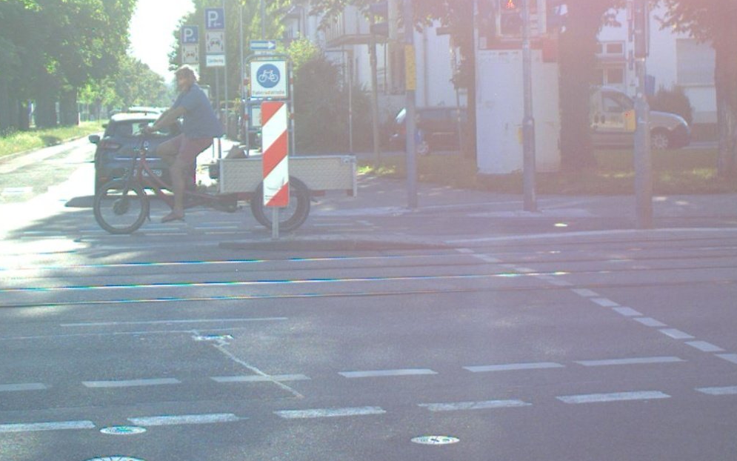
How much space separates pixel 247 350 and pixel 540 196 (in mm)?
21281

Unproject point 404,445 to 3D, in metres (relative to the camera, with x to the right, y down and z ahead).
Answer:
(0.16, 0.94, 11.20)

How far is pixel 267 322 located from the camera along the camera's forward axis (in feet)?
53.8

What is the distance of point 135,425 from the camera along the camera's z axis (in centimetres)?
1181

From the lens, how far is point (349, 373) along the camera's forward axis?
1377cm

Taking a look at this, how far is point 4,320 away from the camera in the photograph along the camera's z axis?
54.8 ft

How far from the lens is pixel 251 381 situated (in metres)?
13.4

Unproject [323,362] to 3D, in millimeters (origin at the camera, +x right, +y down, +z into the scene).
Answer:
(-254, 734, 14244)

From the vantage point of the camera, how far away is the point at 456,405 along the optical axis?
40.6ft

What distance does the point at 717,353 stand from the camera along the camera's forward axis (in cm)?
1441

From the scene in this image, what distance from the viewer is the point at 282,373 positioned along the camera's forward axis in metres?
13.8

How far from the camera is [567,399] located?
494 inches

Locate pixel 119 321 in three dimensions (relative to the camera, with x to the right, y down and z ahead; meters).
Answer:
(-1.63, 0.59, 16.64)

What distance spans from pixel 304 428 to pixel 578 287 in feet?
23.1
